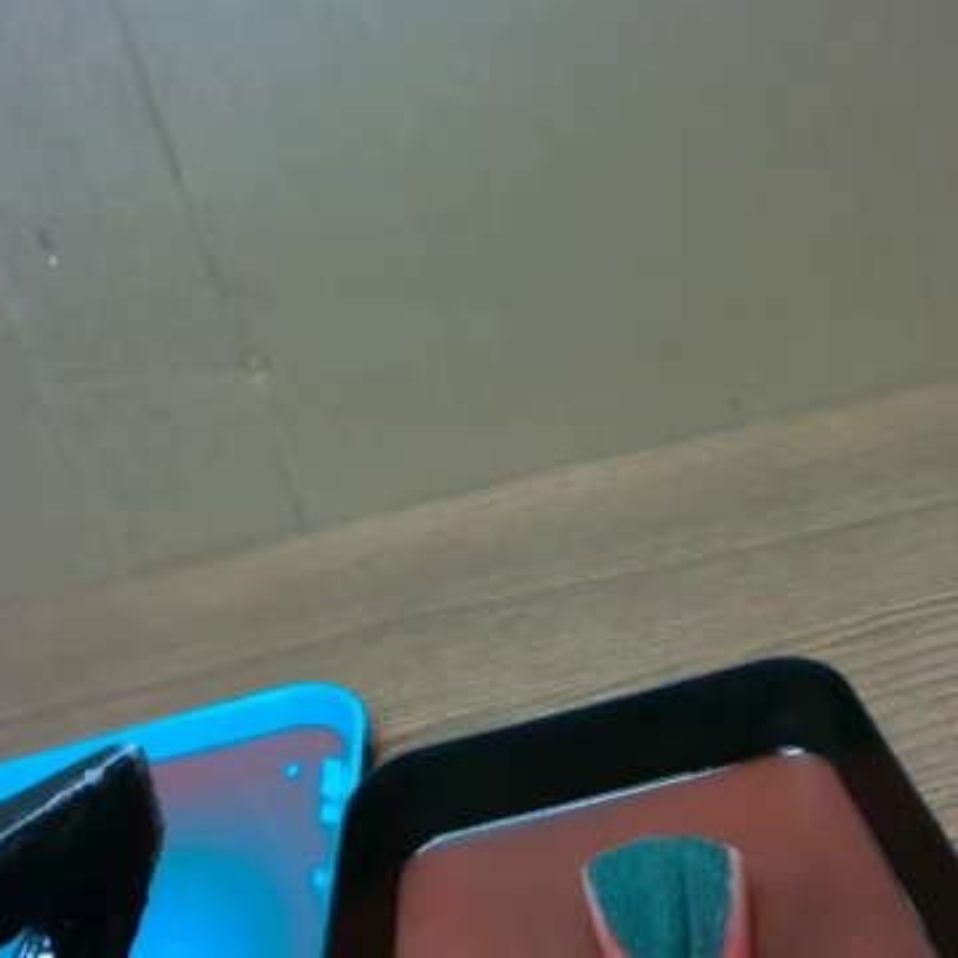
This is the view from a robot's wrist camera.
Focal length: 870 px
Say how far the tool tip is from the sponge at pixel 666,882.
The gap between the jaw tips and the sponge at pixel 666,882 is about 19.7cm.
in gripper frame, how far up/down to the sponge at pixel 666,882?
In the gripper's frame, the vertical correction needed to align with the sponge at pixel 666,882 is 15.4cm down.
